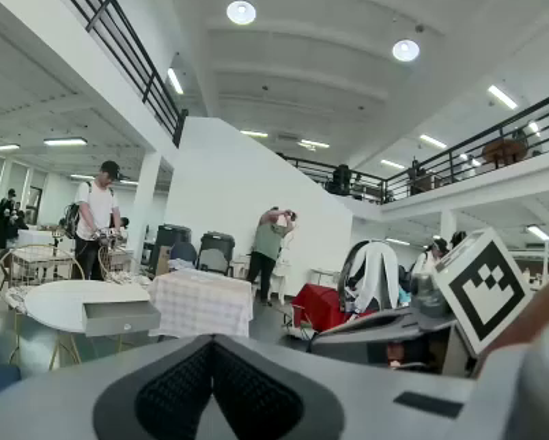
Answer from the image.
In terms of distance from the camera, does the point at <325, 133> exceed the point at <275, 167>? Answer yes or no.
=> Yes
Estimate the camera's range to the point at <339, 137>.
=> The point at <339, 137> sits 8.14 m from the camera.
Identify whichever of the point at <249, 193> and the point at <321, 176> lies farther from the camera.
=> Depth comparison of the point at <249, 193> and the point at <321, 176>: the farther is the point at <321, 176>.
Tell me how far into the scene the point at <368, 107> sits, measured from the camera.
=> The point at <368, 107> has a depth from the camera of 6.39 m.
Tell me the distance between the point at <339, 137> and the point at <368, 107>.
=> The 3D distance between the point at <339, 137> and the point at <368, 107> comes to 1.86 m.
